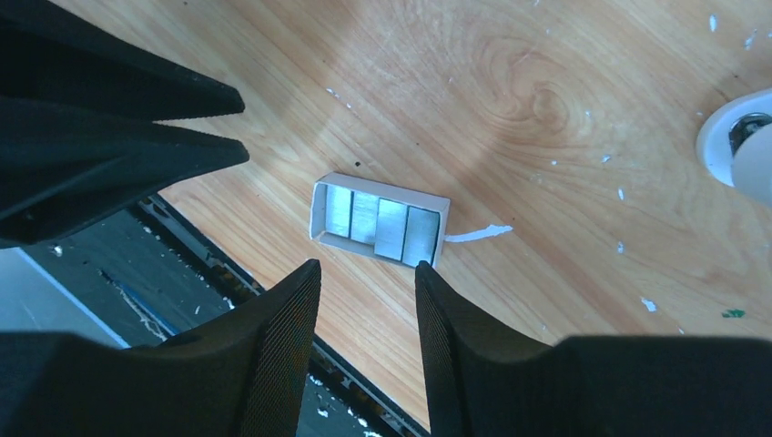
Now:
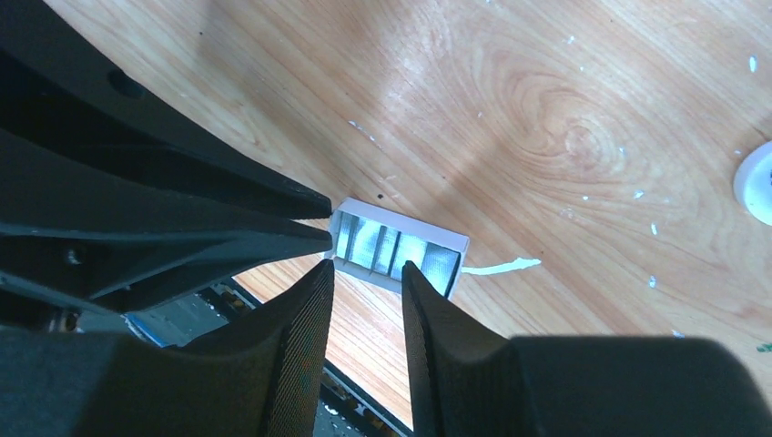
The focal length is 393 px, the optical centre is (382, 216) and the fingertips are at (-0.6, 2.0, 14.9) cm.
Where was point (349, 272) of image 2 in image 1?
[329, 243]
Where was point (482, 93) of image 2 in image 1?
[452, 58]
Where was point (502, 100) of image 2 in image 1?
[472, 64]
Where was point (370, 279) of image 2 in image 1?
[349, 247]
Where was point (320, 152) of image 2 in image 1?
[301, 121]
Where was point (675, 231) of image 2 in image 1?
[641, 195]
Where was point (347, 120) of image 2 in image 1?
[324, 88]
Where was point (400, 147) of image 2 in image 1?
[375, 114]
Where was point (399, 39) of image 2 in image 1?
[372, 5]
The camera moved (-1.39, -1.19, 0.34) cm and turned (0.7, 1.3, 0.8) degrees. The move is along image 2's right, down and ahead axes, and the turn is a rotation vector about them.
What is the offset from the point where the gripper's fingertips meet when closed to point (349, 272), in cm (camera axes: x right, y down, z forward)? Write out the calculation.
Same point in image 1: (329, 243)
Lens distortion: small
Without the rotation = (329, 243) rotated by (-0.7, -1.3, -0.8) degrees = (320, 249)
Disparity in x = 320 - 349 = -29 px
Pixels from centre = 320 - 382 = -62 px
Depth = (focal length * move right - pixels from centre * move ahead) / disparity = (393 * (-1.39) - (-62) * 0.34) / (-29) = (-546.27 - (-21.08)) / (-29) = -525.19 / (-29) = 18.1 cm
Right of the camera = (x - centre x) * depth / focal length = (349 - 382) * 18.1 / 393 = -1.5 cm
Down from the camera = (y - centre y) * depth / focal length = (272 - 216) * 18.1 / 393 = 2.6 cm
Offset = (right, down, depth) - fingertips = (-1.5, 2.6, 18.1) - (-0.6, 2.0, 14.9) = (-0.9, 0.6, 3.2) cm
Would the fingertips close on that exact spot? no
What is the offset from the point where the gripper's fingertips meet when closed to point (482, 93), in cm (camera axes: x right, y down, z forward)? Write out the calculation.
Same point in image 1: (452, 58)
Lens distortion: small
Without the rotation = (452, 58) rotated by (-0.7, -1.3, -0.8) degrees = (440, 63)
Disparity in x = 440 - 482 = -42 px
Pixels from centre = 440 - 382 = 58 px
Depth = (focal length * move right - pixels from centre * move ahead) / disparity = (393 * (-1.39) - 58 * 0.34) / (-42) = (-546.27 - 19.72) / (-42) = -565.99 / (-42) = 13.5 cm
Right of the camera = (x - centre x) * depth / focal length = (482 - 382) * 13.5 / 393 = 3.4 cm
Down from the camera = (y - centre y) * depth / focal length = (93 - 216) * 13.5 / 393 = -4.2 cm
Offset = (right, down, depth) - fingertips = (3.4, -4.2, 13.5) - (-0.6, 2.0, 14.9) = (4.0, -6.2, -1.4) cm
Would the fingertips close on that exact spot? no
